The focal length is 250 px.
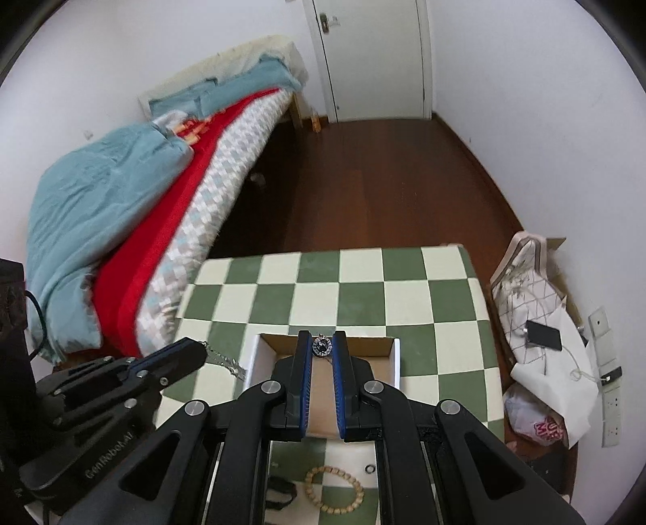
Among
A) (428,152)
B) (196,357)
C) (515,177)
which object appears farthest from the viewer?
(428,152)

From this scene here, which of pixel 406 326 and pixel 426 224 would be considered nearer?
pixel 406 326

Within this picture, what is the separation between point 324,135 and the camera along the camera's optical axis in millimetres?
1734

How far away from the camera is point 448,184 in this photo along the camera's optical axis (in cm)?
118.0

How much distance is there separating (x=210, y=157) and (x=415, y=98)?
1.798 meters

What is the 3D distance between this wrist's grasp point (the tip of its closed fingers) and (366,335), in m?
0.237

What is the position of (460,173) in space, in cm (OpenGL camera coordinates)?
(82.6, 60.6, -123.1)

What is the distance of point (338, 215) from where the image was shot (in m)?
1.154

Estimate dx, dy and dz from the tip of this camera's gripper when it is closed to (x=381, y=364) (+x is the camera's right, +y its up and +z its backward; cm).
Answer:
(8.2, -8.7, -19.2)

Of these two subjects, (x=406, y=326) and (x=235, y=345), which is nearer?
(x=406, y=326)

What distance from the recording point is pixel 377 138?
5.203 feet

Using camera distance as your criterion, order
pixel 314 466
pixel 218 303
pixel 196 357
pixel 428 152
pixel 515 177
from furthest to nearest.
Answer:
pixel 428 152
pixel 515 177
pixel 218 303
pixel 314 466
pixel 196 357

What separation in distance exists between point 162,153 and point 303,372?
0.895 m

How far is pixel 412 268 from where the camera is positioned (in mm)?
403

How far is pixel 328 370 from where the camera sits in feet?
1.076

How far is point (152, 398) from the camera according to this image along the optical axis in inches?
3.75

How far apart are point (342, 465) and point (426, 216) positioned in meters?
1.071

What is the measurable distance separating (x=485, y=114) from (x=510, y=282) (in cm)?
100.4

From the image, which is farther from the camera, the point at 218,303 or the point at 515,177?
the point at 515,177

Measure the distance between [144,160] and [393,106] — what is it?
1928 millimetres

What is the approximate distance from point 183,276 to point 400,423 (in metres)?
0.566

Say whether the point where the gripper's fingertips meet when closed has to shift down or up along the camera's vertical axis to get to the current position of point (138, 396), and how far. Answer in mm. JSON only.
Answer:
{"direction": "down", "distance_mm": 25}

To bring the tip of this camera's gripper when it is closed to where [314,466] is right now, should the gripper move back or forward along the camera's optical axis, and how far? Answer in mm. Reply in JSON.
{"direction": "forward", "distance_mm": 124}

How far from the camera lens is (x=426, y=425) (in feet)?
0.197

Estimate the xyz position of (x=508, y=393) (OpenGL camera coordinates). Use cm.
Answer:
(58.1, -36.9, -54.4)

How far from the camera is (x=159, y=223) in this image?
55.6cm

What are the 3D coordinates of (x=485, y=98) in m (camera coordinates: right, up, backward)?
(0.860, 0.921, -0.838)
